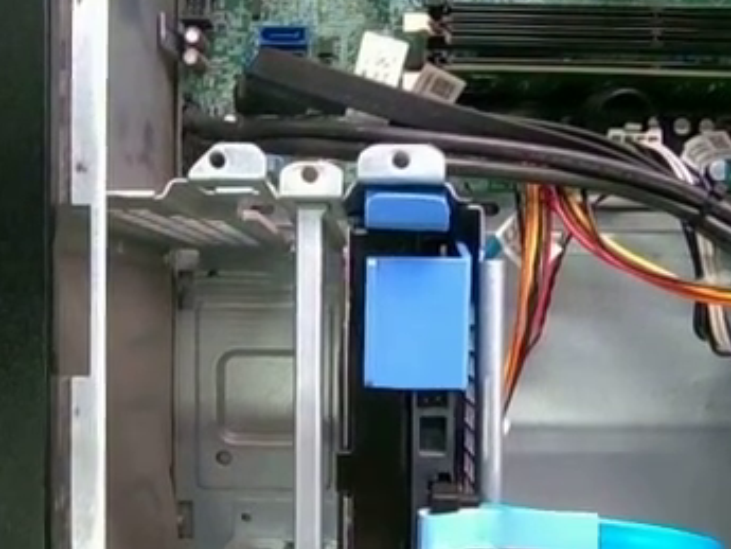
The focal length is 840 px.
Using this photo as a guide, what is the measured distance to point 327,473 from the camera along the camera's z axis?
0.561 feet

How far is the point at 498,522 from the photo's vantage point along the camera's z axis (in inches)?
6.16

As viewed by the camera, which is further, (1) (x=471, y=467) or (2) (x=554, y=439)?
(2) (x=554, y=439)

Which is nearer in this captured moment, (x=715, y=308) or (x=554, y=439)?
(x=715, y=308)

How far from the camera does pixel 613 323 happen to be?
0.32 meters

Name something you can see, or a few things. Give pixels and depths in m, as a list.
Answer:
- disk [418, 323]: 0.165 m

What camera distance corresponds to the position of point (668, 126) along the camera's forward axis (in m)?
0.30

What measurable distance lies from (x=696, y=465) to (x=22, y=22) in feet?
0.91

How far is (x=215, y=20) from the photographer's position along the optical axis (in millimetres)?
312

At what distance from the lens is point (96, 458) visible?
0.515 ft

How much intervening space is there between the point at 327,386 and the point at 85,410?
0.155ft

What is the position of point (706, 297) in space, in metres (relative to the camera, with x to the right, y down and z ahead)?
(0.095, 0.007, 0.229)

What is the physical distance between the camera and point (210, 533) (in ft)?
1.03

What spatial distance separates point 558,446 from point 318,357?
0.18m

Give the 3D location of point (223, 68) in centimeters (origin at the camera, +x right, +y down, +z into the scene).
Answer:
(-5.1, -7.4, 31.1)

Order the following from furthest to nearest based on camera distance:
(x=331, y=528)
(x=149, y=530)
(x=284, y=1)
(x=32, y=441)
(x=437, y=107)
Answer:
(x=284, y=1) → (x=149, y=530) → (x=437, y=107) → (x=331, y=528) → (x=32, y=441)

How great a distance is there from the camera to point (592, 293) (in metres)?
0.32
